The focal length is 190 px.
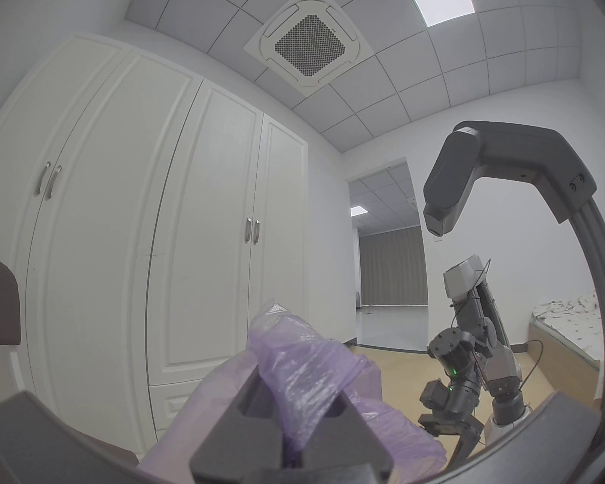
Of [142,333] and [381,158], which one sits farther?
[381,158]

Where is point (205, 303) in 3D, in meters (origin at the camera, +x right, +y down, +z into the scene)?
(-0.355, 0.225, 0.643)

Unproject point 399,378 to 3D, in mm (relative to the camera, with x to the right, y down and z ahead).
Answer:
(836, 1146, 1338)

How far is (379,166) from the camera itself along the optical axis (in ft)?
8.545

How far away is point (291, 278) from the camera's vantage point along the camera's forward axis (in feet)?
3.255

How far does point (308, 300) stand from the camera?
104.1cm

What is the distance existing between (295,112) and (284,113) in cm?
23.6

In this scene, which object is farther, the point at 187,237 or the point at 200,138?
the point at 200,138

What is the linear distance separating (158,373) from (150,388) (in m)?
0.064

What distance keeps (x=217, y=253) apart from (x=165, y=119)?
598mm

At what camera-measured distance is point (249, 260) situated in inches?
32.34

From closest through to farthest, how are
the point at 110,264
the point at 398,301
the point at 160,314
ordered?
the point at 110,264 → the point at 160,314 → the point at 398,301

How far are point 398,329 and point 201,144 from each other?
3791 millimetres

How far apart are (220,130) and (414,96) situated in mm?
2399

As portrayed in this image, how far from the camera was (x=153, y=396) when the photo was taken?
0.420m

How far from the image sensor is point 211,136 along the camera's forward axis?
0.748 meters

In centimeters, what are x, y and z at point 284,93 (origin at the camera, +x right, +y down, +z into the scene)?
(-19.4, -177.1, 195.8)

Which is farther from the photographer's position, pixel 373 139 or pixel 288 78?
pixel 373 139

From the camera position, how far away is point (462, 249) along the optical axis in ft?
5.760

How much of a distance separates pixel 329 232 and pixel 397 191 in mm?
2881

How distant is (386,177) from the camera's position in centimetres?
370.9

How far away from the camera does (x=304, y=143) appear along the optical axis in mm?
1279

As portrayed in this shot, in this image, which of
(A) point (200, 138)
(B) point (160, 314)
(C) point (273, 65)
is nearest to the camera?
(B) point (160, 314)
